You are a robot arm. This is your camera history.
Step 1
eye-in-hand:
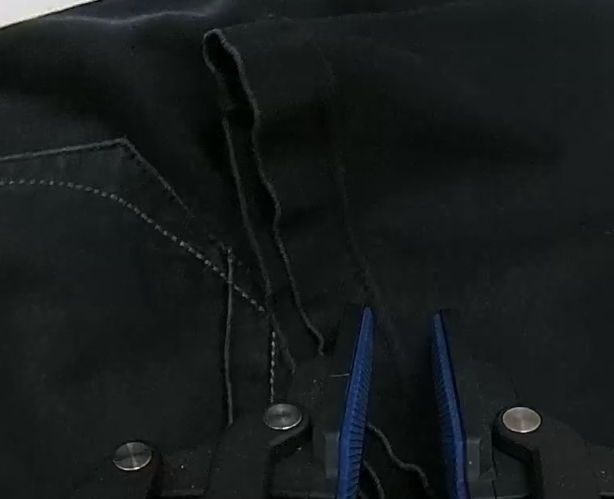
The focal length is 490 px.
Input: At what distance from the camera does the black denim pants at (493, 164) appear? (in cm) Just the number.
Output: 17.6
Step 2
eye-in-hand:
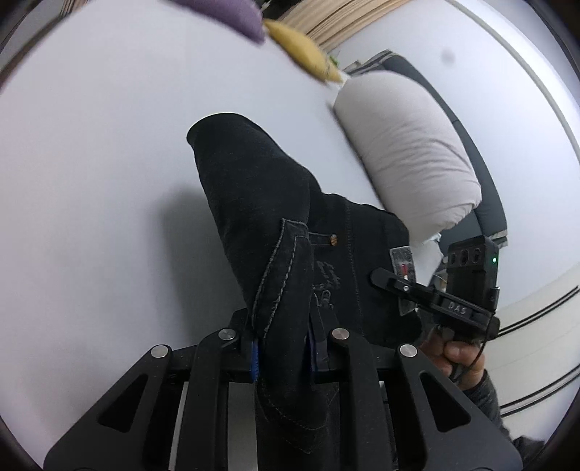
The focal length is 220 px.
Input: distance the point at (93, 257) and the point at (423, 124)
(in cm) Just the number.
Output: 88.2
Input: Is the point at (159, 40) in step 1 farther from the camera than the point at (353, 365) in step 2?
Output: yes
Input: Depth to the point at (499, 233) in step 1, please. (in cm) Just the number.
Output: 17.1
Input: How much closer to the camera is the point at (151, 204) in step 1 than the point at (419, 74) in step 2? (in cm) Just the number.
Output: 167.9
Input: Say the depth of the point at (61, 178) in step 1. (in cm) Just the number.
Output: 16.8
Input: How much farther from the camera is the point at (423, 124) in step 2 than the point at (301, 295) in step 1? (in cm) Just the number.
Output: 44.1
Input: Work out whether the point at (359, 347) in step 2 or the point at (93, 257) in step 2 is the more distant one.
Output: point at (93, 257) in step 2
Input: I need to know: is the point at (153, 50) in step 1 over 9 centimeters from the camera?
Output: yes
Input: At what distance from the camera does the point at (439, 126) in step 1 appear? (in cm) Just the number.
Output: 17.2
